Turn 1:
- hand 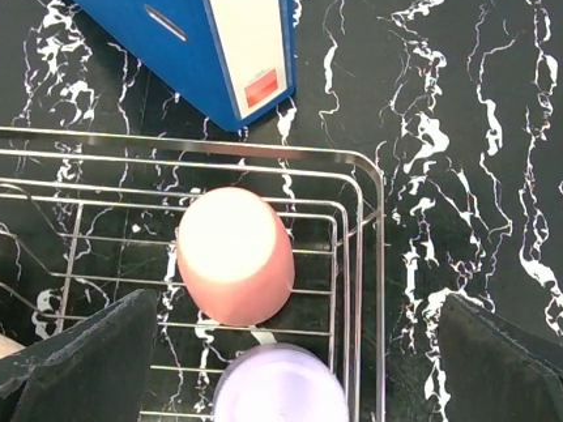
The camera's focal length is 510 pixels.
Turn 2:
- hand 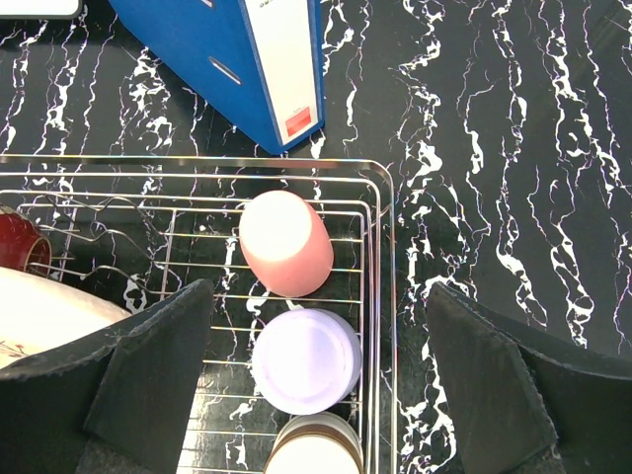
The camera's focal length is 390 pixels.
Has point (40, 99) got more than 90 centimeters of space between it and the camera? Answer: No.
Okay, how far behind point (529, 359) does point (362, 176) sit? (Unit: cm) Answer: 34.9
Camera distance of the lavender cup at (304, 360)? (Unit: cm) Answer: 22.6
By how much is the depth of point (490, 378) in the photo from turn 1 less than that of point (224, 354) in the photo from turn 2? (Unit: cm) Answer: 27.6
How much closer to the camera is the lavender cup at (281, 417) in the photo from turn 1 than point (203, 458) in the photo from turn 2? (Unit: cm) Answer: 13.0
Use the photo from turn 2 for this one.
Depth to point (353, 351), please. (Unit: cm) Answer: 22.9
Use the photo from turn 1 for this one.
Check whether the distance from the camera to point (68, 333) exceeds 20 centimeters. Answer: No.
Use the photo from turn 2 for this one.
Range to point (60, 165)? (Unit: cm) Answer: 44.6
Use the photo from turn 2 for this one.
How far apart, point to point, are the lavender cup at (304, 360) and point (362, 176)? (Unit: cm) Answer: 25.1
